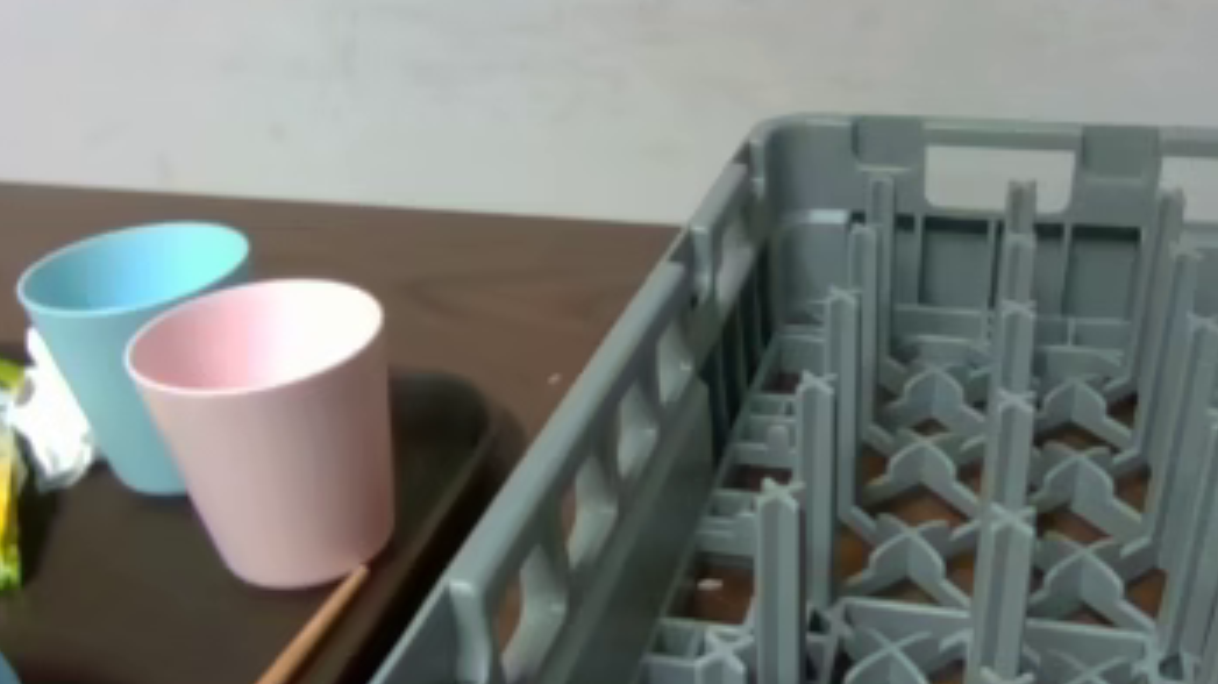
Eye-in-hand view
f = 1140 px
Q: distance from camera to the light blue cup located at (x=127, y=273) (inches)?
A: The depth is 16.6 in.
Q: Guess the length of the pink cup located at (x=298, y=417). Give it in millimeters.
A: Probably 100 mm.
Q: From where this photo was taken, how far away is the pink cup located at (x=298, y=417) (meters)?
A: Roughly 0.335 m.
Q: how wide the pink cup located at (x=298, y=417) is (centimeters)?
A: 6.6 cm wide.
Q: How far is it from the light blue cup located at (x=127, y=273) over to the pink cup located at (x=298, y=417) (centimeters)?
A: About 14.0 cm apart.
